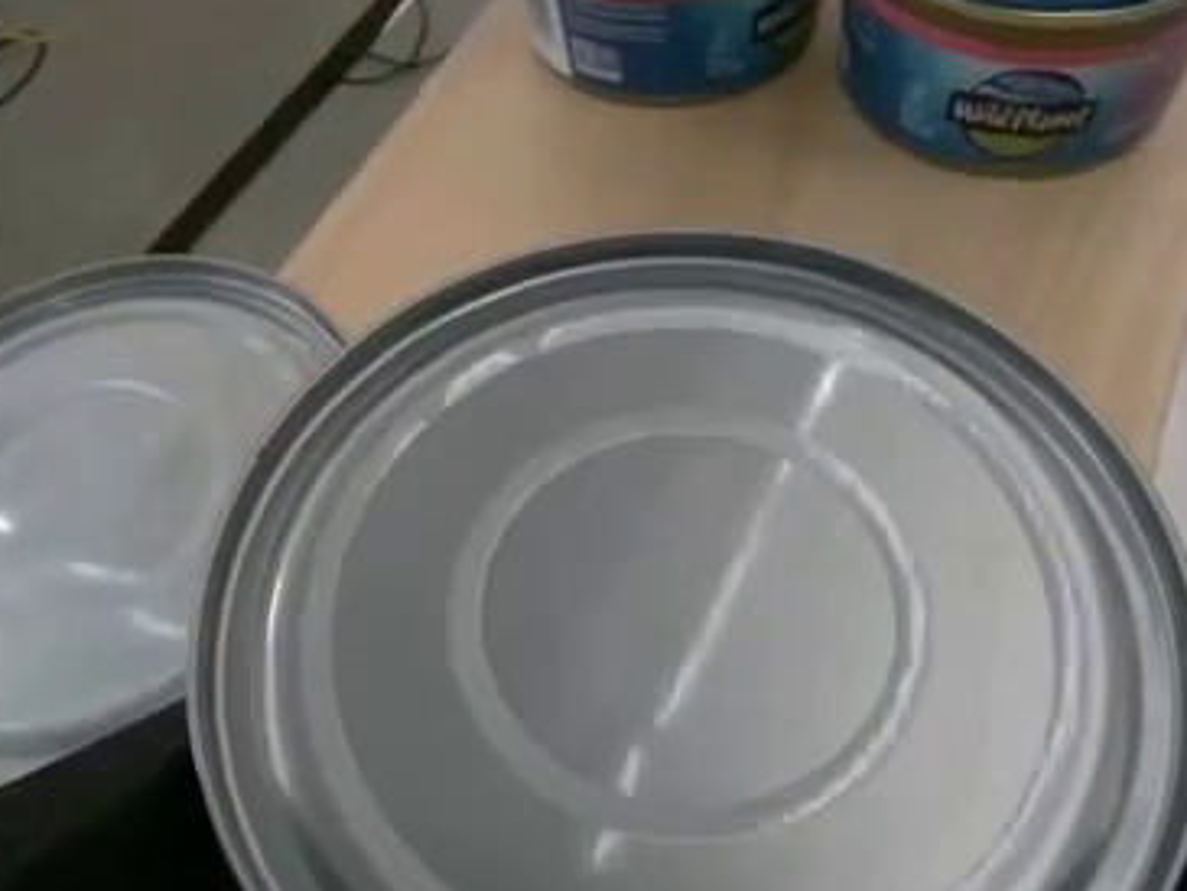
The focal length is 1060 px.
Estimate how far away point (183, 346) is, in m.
0.157
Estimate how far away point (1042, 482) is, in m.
0.089
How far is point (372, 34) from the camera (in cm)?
197.4
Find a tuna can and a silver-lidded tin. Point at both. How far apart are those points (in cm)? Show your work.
Tuna can: at (674, 21), depth ~ 24.5 cm
Silver-lidded tin: at (1, 518), depth ~ 14.5 cm
Difference in the image plane ~ 15.6 cm
Depth difference = 24.5 - 14.5 = 10.0 cm
Distance = sqrt(difference in the image plane**2 + depth difference**2) = sqrt(15.6**2 + 10.0**2) = 18.5 cm
